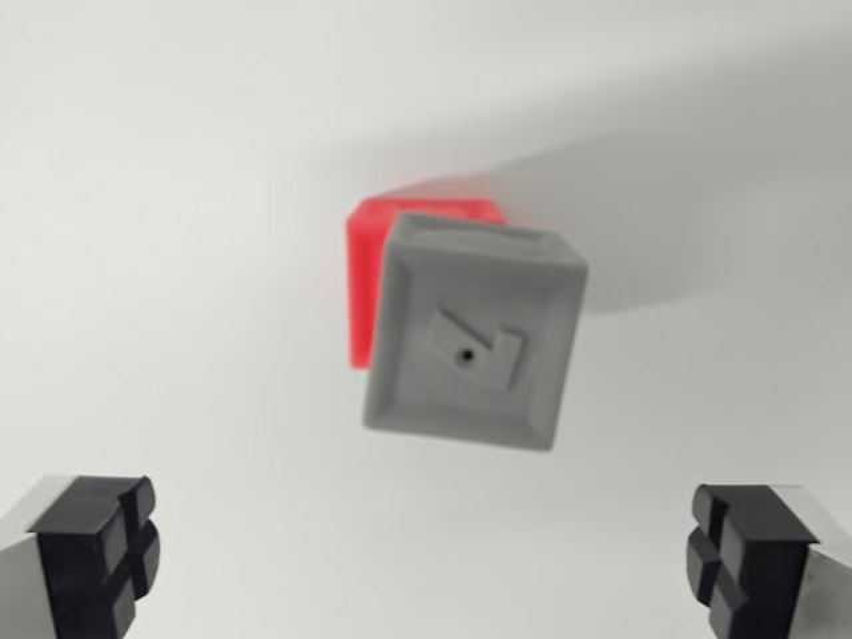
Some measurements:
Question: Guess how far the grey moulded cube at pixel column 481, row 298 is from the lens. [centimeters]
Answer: Approximately 17.8 centimeters.

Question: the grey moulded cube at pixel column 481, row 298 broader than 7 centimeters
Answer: No.

